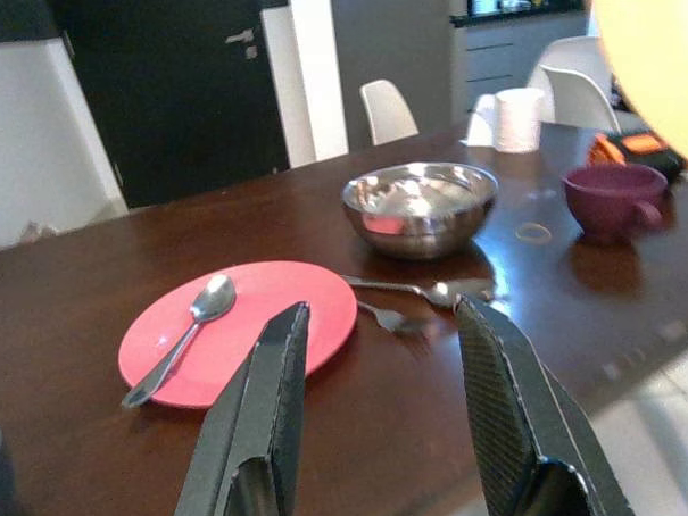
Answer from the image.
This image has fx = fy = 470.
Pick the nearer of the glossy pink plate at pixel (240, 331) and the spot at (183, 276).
glossy pink plate at pixel (240, 331)
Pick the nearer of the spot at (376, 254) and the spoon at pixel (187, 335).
spoon at pixel (187, 335)
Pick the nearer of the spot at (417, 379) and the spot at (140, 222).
spot at (417, 379)
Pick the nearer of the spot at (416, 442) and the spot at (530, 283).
spot at (416, 442)
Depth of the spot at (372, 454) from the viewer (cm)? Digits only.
29.8
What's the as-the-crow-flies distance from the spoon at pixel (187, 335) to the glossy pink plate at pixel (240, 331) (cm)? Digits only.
4.8
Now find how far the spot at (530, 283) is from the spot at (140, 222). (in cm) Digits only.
64.9
